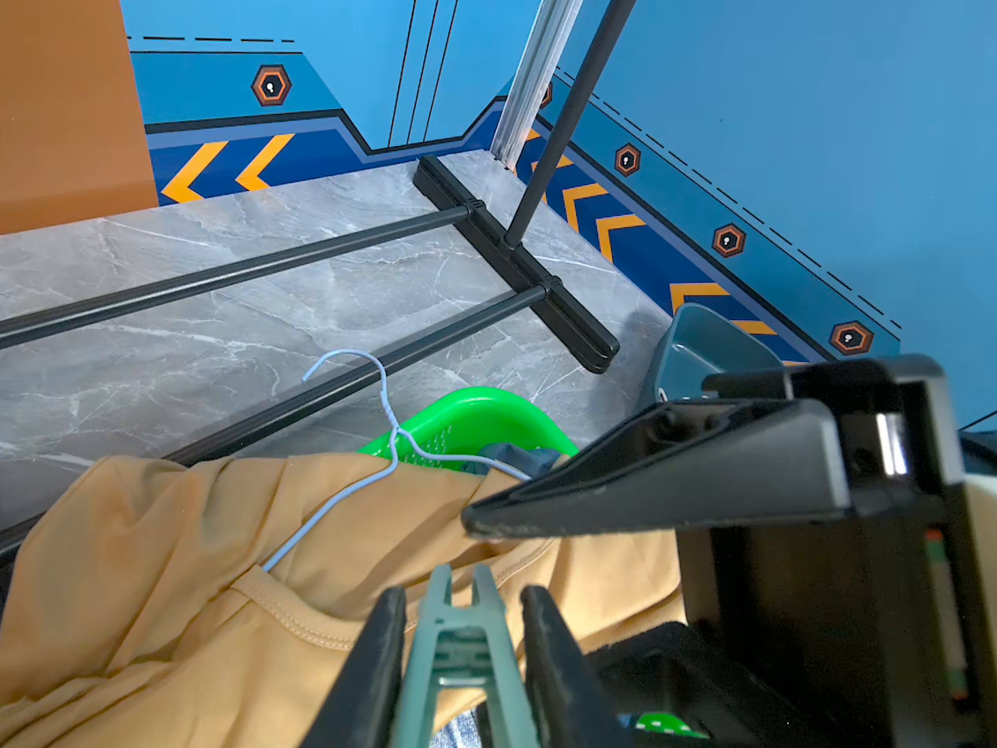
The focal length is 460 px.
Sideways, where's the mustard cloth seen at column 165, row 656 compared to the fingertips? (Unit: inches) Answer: 5.2 to the left
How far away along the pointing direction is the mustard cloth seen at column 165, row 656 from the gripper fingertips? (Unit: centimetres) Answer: 6.0
